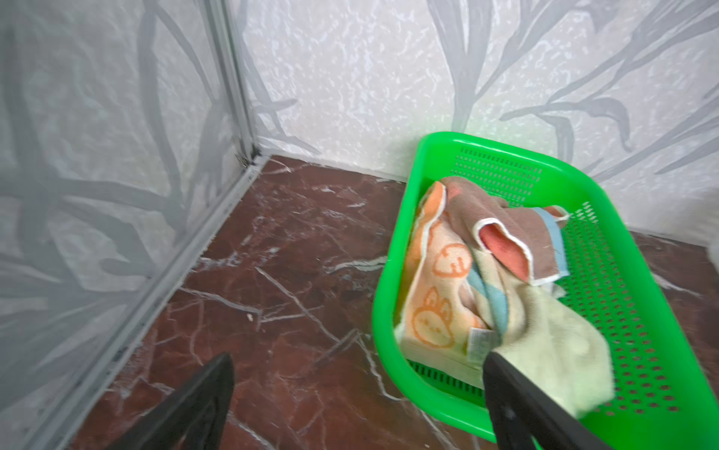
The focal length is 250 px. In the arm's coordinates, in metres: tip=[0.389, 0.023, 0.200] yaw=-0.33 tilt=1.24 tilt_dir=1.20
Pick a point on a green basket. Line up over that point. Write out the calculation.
Green basket: at (652, 349)
Spot straight below the gripper: (332, 440)
Gap right in the picture ≈ 0.290 m
Gap up in the picture ≈ 0.054 m
Picture right, in the arm's axes = (cos(yaw), sin(yaw)) = (cos(-0.33), sin(-0.33)) = (0.946, -0.324)
Picture up, in the arm's axes = (-sin(yaw), cos(yaw)) = (0.324, 0.946)
Move = gap right * picture right + gap up * picture up = 0.290 * (0.946, -0.324) + 0.054 * (0.324, 0.946) = (0.292, -0.043) m
Target = tip + move = (0.389, 0.023) + (0.292, -0.043) = (0.681, -0.020) m
Length of the move = sqrt(0.292^2 + (-0.043)^2) = 0.295 m
Lined up to begin with (within 0.02 m)? 0.295 >= 0.02, so no
